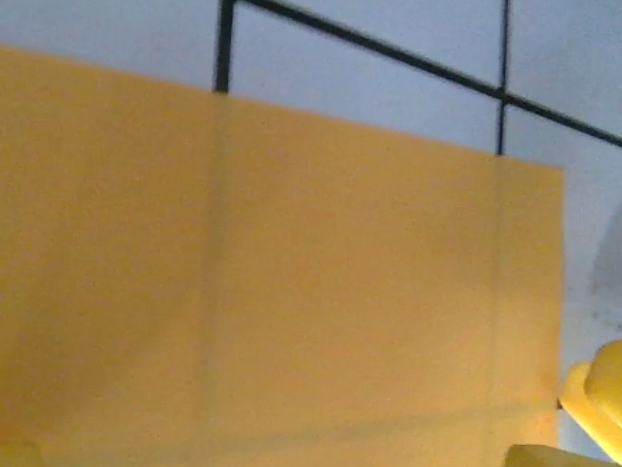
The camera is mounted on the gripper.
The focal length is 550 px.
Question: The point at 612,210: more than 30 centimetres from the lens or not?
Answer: no

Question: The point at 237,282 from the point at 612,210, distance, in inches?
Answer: 6.7 inches

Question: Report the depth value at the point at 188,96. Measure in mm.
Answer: 115 millimetres

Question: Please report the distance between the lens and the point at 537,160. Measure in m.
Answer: 0.193 metres

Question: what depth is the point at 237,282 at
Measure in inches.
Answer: 4.7 inches

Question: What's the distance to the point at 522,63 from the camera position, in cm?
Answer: 18.9 centimetres

